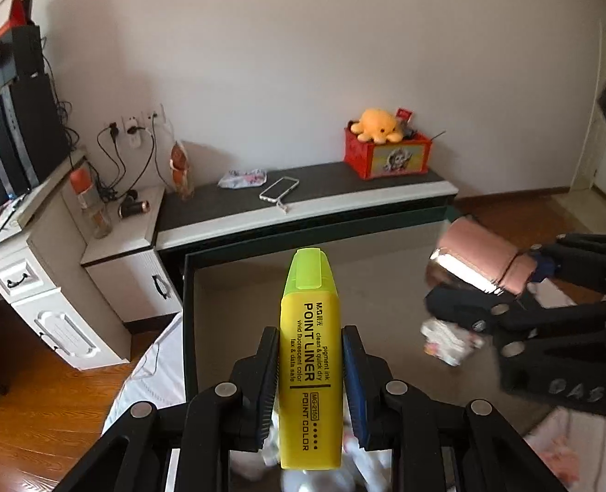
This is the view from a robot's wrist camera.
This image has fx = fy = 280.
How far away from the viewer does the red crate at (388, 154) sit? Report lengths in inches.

~41.3 inches.

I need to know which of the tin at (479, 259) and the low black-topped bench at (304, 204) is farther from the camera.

The low black-topped bench.

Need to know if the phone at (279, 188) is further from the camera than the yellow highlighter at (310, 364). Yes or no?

Yes.

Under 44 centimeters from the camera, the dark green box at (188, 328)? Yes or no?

Yes.

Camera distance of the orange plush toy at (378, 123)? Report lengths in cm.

~98.4 centimeters.

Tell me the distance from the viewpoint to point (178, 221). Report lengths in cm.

~93.5 centimeters.

